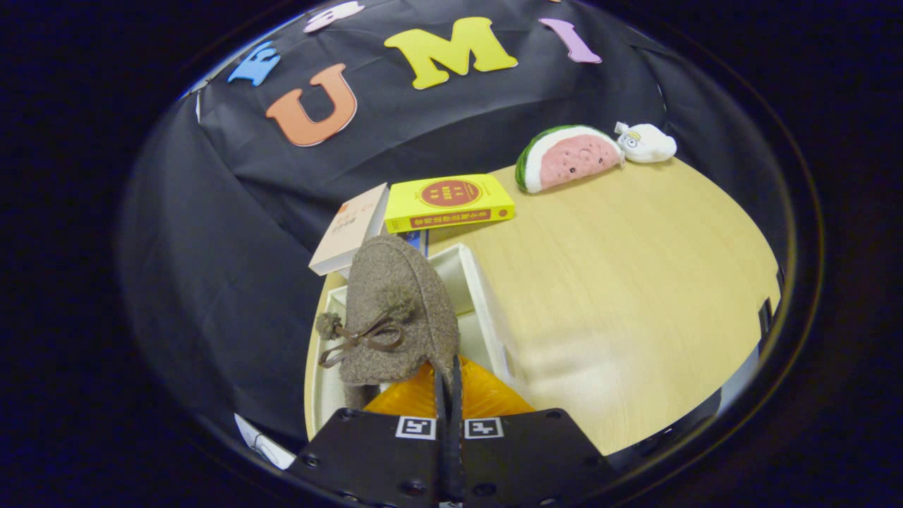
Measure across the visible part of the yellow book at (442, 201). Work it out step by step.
Real size ≈ 26.2 cm
Opposite edges: (386, 208), (507, 194)
Size in the image = √((507 - 386)² + (208 - 194)²) = 122 px
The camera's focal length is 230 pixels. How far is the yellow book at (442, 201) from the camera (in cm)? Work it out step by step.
Distance = focal length · real size / size in the image = 230 · 26.2 / 122 = 49.4 cm
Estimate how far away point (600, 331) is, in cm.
26.6
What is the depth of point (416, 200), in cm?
46.8
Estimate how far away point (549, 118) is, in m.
0.595
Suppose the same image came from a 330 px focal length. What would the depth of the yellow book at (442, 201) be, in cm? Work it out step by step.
Distance = focal length · real size / size in the image = 330 · 26.2 / 122 = 70.9 cm
